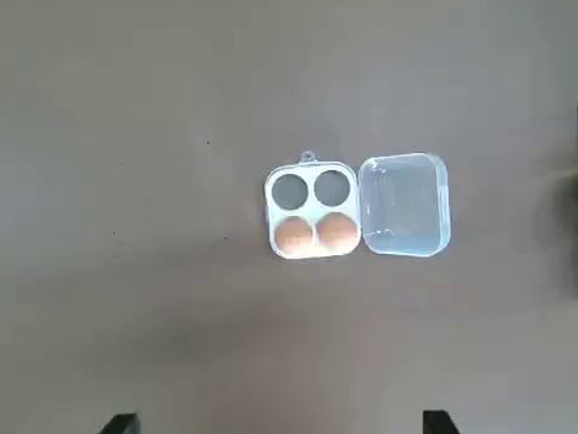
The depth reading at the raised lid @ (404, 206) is 20 inches.
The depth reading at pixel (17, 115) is 22 inches.
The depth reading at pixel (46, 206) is 23 inches.
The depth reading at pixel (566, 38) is 21 inches.
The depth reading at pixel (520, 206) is 22 inches.
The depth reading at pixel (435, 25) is 21 inches.
